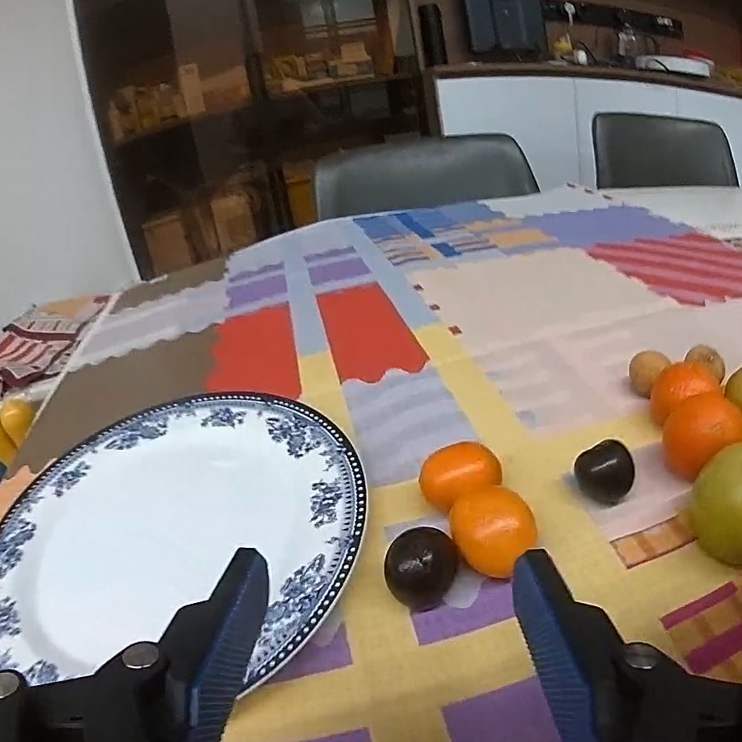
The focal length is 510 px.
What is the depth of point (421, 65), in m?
1.064
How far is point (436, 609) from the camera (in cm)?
18.2
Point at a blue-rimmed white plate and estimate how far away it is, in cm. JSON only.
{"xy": [150, 512], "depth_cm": 24.0}
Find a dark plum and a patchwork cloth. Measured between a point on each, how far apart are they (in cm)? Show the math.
Dark plum: pixel (421, 566), depth ≈ 17.6 cm
Patchwork cloth: pixel (396, 735), depth ≈ 14.4 cm
Gap across the image ≈ 5.2 cm
Depth gap = 17.6 − 14.4 = 3.2 cm
Distance = √(gap across the image² + depth gap²) = √(5.2² + 3.2²) = 6.1 cm
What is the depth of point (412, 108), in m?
1.231
